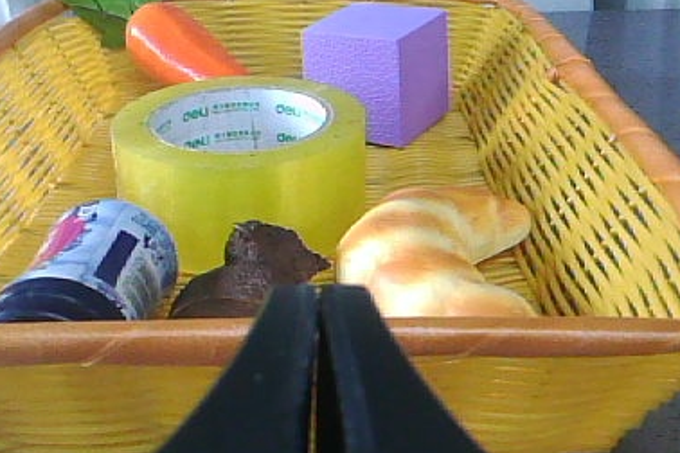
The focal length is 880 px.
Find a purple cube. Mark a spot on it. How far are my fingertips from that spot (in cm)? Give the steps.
Where the fingertips would meet: pixel (338, 376), depth ≈ 11.7 cm
Purple cube: pixel (380, 51), depth ≈ 45.1 cm
Ahead = object depth - fingertip depth = 45.1 - 11.7 = 33.4 cm
Right of the fingertips ≈ 3.0 cm
Down from the fingertips ≈ -7.4 cm
Distance = √(ahead² + right² + down²) = √(33.4² + 3.0² + (-7.4)²) = 34.3 cm
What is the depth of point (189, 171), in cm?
33.9
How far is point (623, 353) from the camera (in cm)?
20.6
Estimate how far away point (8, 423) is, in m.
0.229
